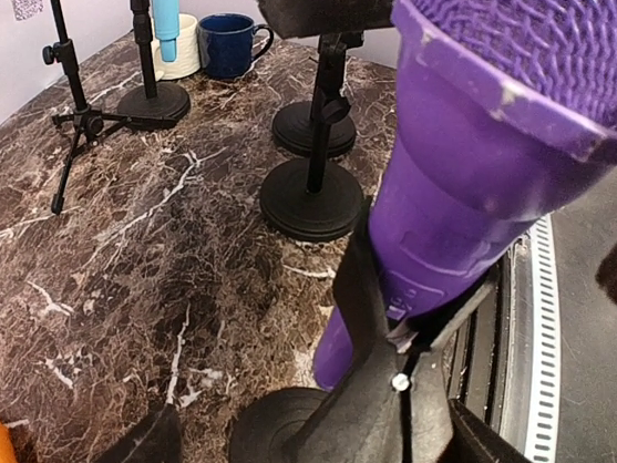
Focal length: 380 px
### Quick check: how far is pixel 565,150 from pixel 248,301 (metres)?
0.318 m

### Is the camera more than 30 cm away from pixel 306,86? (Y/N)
Y

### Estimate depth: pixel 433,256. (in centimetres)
7.9 cm

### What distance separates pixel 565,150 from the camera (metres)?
0.039 m

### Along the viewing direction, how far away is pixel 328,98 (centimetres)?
29.7 cm

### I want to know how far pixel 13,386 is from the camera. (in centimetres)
24.6 cm

